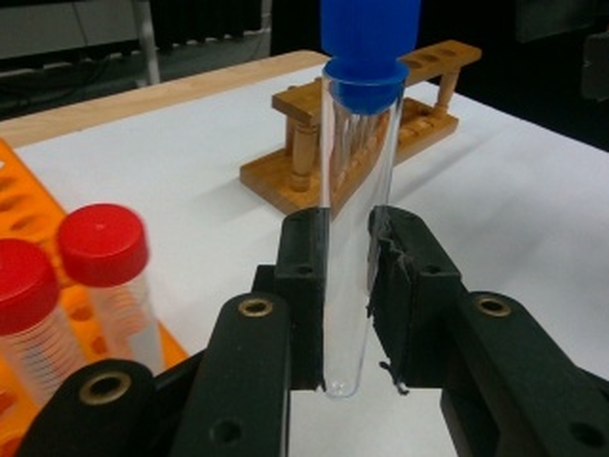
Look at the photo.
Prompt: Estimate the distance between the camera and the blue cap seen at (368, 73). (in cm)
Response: 5.7

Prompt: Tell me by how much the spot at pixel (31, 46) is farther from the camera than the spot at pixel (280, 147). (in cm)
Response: 103.8

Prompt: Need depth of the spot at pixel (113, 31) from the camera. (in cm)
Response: 157.3

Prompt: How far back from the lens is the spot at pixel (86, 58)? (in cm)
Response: 195.7

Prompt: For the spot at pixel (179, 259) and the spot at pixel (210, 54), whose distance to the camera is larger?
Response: spot at pixel (210, 54)

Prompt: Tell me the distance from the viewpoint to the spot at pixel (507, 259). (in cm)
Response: 29.6

